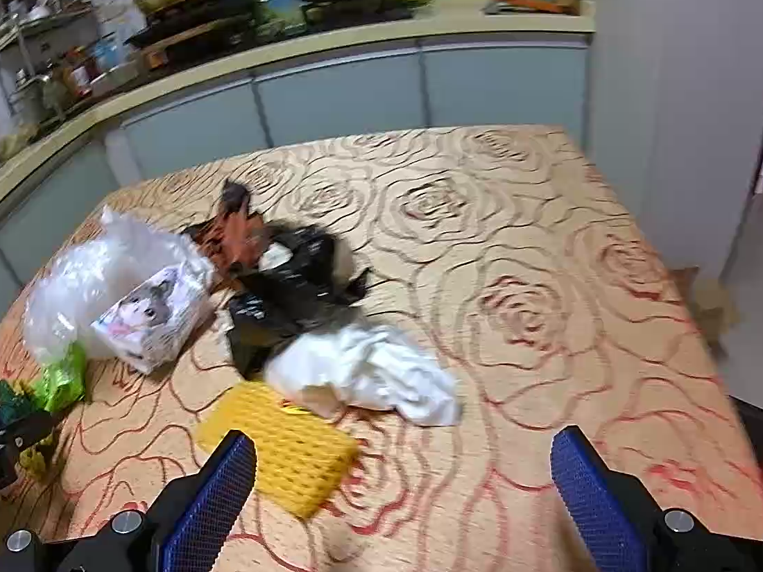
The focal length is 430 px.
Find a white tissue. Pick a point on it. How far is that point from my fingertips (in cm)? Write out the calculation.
Where the fingertips would meet: at (407, 441), depth ≈ 12.9 cm
White tissue: at (358, 364), depth ≈ 18.7 cm
Ahead = object depth − fingertip depth = 18.7 − 12.9 = 5.8 cm
Right of the fingertips ≈ -2.1 cm
Down from the fingertips ≈ -1.9 cm
Distance = √(ahead² + right² + down²) = √(5.8² + (-2.1)² + (-1.9)²) = 6.5 cm
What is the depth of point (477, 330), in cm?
23.7
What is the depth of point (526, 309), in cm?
24.4
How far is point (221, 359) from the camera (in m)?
0.245
